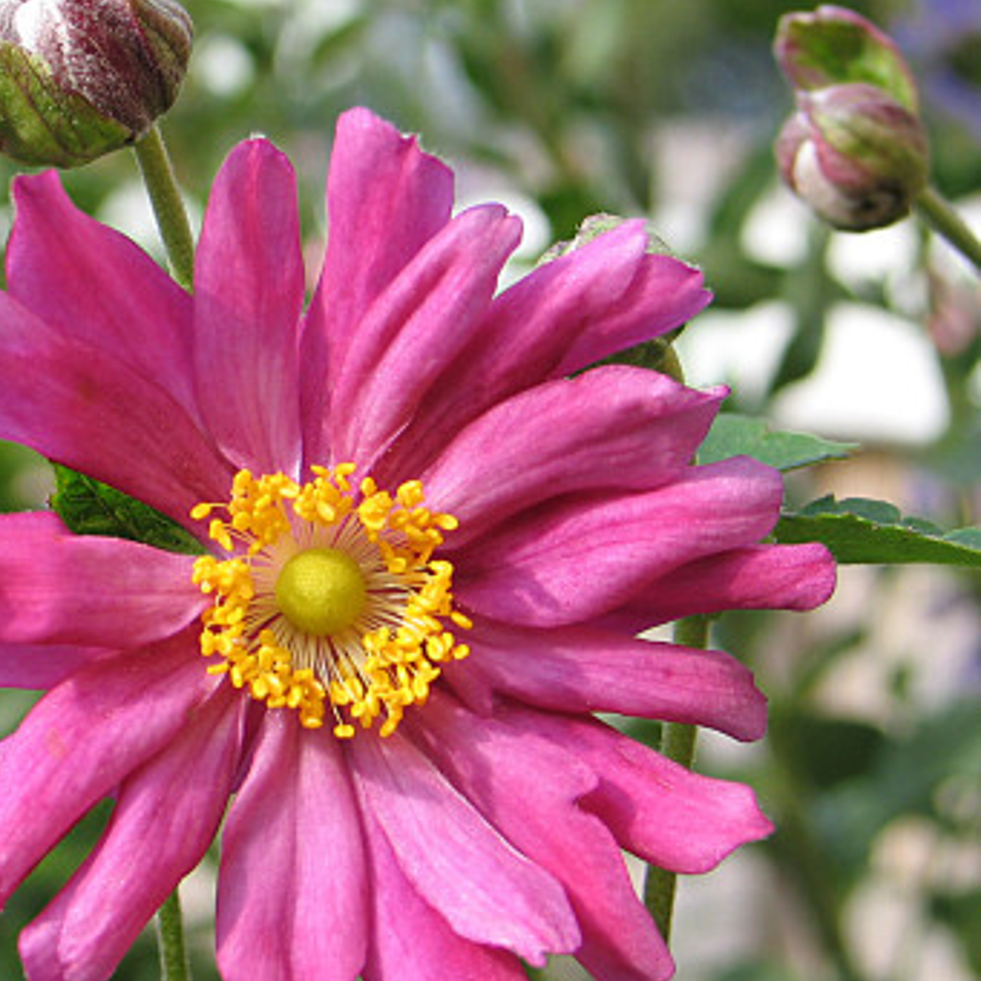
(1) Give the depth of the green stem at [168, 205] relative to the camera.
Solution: Approximately 19 cm.
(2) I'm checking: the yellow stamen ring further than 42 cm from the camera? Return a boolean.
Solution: False
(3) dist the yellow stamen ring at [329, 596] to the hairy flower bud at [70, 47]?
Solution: Approximately 5 cm.
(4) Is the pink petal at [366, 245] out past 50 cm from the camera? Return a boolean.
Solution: False
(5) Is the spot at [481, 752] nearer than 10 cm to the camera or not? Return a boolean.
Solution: False
